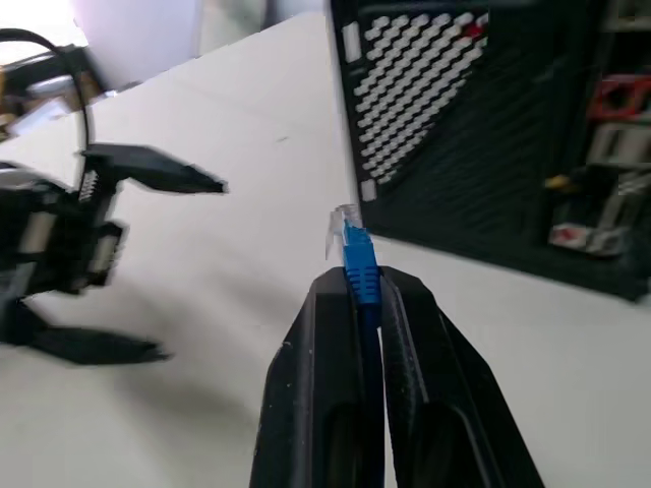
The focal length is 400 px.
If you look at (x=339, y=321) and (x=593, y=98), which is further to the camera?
(x=593, y=98)

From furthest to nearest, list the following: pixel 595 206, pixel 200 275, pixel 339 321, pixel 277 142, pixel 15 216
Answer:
1. pixel 277 142
2. pixel 200 275
3. pixel 595 206
4. pixel 15 216
5. pixel 339 321

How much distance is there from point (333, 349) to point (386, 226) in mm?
248

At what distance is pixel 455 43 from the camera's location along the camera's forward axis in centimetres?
19.6

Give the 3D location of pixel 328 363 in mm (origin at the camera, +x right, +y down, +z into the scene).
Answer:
(1, 18, 62)

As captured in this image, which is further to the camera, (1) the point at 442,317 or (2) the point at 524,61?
(2) the point at 524,61

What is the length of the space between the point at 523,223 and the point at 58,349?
261 mm

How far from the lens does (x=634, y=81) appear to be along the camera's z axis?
17.2 centimetres

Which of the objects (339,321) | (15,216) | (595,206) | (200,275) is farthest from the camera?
(200,275)

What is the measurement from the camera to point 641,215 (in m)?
0.208

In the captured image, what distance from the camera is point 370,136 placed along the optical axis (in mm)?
258

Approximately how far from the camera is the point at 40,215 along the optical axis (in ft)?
0.592

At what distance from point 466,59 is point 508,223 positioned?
10.6 centimetres

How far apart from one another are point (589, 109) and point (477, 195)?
0.077m

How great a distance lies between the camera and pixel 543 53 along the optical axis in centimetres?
18.0

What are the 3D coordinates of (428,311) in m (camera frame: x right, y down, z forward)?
(0.020, 0.012, 0.073)

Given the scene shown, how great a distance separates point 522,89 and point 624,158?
0.061 meters

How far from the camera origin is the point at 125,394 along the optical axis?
0.776 ft

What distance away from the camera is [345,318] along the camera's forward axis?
71 mm

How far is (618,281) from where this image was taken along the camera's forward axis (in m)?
0.238

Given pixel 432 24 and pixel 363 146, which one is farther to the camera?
pixel 363 146

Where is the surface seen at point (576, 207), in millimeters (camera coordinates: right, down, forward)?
(145, -21, 224)

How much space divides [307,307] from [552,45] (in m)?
0.178
